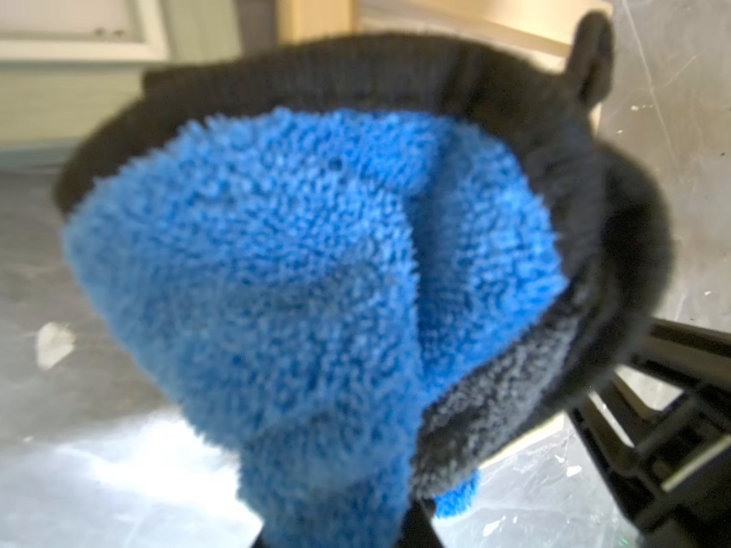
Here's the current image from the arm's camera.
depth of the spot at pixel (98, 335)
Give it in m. 0.087 meters
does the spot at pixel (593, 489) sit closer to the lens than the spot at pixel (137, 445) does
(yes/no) no
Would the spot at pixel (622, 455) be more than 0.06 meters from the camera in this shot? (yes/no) yes
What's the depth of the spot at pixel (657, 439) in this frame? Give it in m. 0.118 meters
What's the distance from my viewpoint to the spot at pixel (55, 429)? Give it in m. 0.086 meters
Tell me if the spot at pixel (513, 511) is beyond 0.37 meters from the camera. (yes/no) no
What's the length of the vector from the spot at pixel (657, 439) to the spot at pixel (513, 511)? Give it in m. 0.127 meters
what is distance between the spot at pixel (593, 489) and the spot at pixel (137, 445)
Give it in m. 0.305 meters
